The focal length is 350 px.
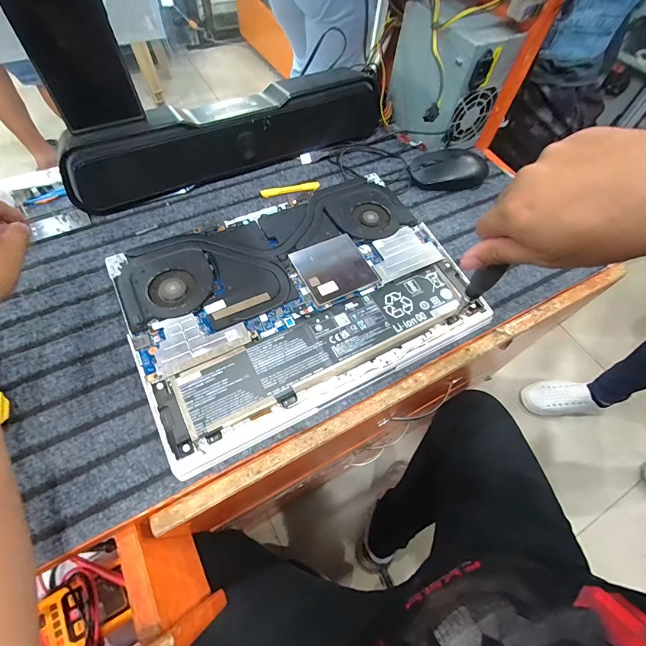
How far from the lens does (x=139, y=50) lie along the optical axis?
1.593 m

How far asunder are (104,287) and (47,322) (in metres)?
0.064

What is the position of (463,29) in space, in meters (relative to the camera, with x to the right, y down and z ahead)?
(0.167, -0.348, 0.418)

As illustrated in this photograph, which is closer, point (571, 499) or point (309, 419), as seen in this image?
point (309, 419)

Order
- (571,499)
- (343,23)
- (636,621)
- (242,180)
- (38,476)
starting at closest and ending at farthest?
1. (636,621)
2. (38,476)
3. (242,180)
4. (343,23)
5. (571,499)

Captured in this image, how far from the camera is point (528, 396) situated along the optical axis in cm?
114.7

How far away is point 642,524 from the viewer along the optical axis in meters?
1.006

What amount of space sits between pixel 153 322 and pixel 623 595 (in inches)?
17.63

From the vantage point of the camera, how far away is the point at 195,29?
6.902 feet

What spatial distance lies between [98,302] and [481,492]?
1.896 ft

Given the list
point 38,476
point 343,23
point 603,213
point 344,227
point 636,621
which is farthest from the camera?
point 343,23

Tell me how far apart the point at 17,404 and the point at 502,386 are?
122.9 centimetres

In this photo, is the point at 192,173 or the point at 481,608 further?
the point at 192,173

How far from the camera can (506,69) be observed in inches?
18.03

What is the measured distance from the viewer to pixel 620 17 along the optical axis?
1.906 feet

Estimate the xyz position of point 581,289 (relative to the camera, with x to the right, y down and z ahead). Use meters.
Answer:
(0.322, -0.042, 0.439)

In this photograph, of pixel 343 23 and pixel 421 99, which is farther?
pixel 343 23

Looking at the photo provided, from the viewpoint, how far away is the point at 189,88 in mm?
2176

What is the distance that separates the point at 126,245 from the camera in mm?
422

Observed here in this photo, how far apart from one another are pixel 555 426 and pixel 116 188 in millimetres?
1334

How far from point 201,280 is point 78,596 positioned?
327 millimetres

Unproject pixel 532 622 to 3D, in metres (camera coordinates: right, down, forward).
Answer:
(0.171, 0.245, 0.288)

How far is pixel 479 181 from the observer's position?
0.496 metres
